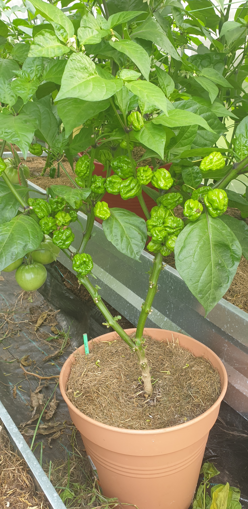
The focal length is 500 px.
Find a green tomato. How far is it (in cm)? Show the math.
Location: (31, 276)
Edges: (17, 281), (46, 271)
Span in pixels = √((46 - 17)² + (281 - 271)²) = 31 px
Real span ≈ 6.1 cm
Depth = focal length × real span / span in pixels = 500 × 6.1 / 31 = 98.4 cm
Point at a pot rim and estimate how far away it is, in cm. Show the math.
Location: (146, 431)
Edges: (64, 399), (226, 390)
Span in pixels = √((226 - 64)² + (399 - 390)²) = 162 px
Real span ≈ 30.5 cm
Depth = focal length × real span / span in pixels = 500 × 30.5 / 162 = 94.1 cm
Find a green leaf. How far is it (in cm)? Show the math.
Location: (207, 259)
Edges: (205, 213), (209, 311)
Span in pixels = √((209 - 205)² + (311 - 213)²) = 98 px
Real span ≈ 15.7 cm
Depth = focal length × real span / span in pixels = 500 × 15.7 / 98 = 80.1 cm
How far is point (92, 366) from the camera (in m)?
1.107
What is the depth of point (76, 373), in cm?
109.4
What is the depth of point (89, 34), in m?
0.675
